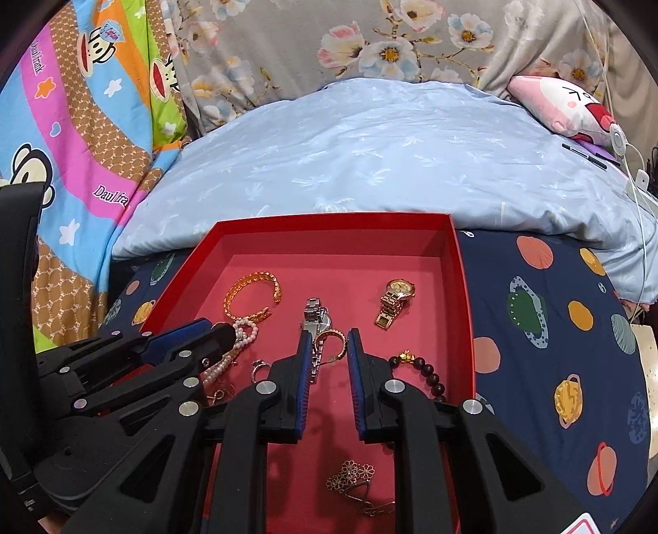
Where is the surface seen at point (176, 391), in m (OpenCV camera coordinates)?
(-0.059, 0.044, 0.077)

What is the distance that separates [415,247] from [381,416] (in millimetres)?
183

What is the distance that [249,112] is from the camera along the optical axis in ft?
2.54

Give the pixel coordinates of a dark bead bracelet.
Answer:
(423, 372)

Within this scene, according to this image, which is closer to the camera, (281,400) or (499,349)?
(281,400)

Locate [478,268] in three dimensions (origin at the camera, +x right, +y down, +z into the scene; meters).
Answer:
(0.134, -0.007, 0.205)

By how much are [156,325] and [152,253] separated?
20.1 cm

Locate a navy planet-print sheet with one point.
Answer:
[555,329]

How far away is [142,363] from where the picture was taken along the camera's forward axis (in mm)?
111

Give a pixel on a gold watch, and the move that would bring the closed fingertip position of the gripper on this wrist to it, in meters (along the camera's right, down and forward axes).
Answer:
(395,302), offset (0.046, -0.017, 0.054)

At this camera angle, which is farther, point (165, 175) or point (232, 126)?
point (232, 126)

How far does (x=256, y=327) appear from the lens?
0.21 m

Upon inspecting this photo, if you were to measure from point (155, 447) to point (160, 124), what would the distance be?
3.154ft

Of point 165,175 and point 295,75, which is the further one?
point 295,75

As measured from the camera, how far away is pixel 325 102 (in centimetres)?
70.6

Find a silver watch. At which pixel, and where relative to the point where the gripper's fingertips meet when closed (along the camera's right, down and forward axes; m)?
(314, 314), offset (-0.013, -0.007, 0.063)

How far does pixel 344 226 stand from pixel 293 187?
11.9 cm

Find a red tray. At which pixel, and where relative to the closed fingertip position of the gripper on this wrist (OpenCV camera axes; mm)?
(462,288), offset (81, -29, 14)

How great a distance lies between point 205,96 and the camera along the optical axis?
0.77 meters

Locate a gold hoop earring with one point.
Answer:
(329, 339)

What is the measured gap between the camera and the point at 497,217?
21.8cm

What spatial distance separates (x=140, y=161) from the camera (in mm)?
463

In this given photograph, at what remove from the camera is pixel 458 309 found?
0.494 feet
